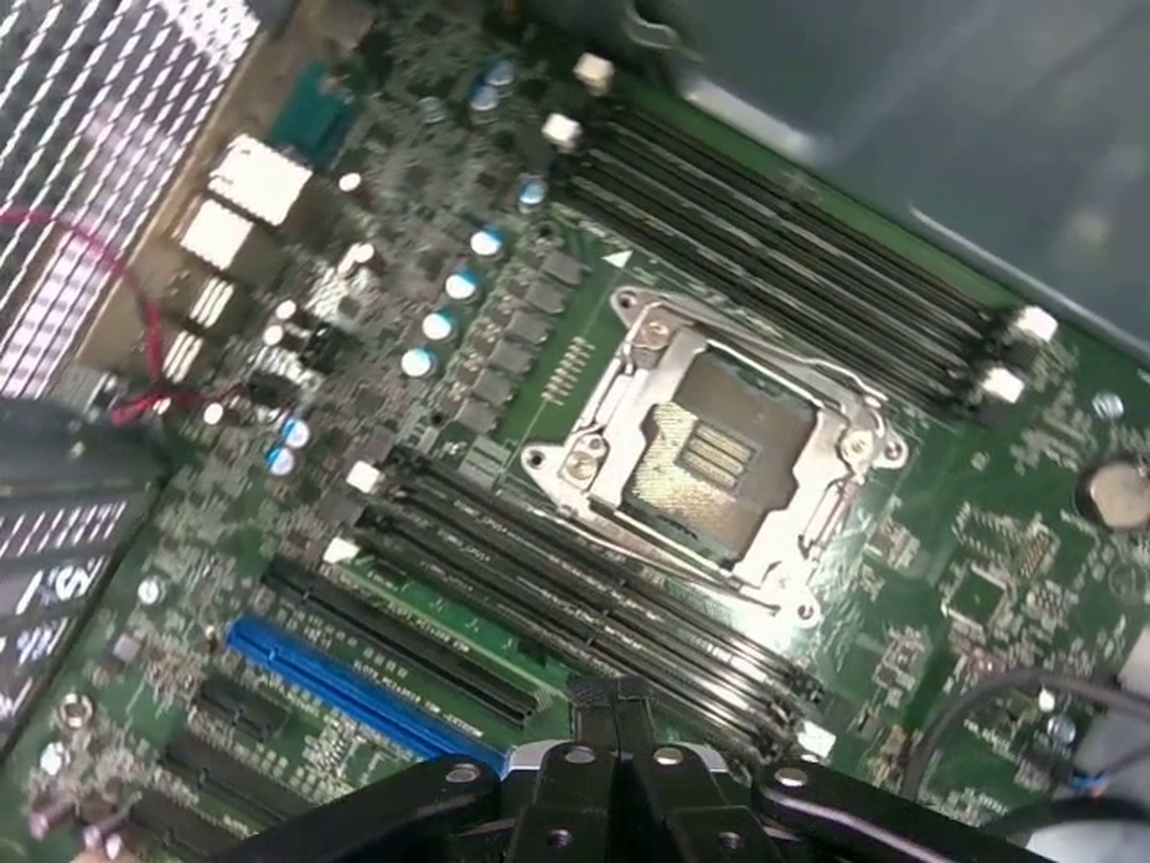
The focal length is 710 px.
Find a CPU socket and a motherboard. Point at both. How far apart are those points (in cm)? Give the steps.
CPU socket: at (721, 450), depth ≈ 21.5 cm
Motherboard: at (584, 394), depth ≈ 21.6 cm
Difference across the image ≈ 4.5 cm
Depth difference = 21.6 - 21.5 = 0.1 cm
Distance = √(difference across the image² + depth difference²) = √(4.5² + 0.1²) = 4.5 cm
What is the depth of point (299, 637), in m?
0.214
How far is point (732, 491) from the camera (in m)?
0.214
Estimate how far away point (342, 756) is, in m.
0.214
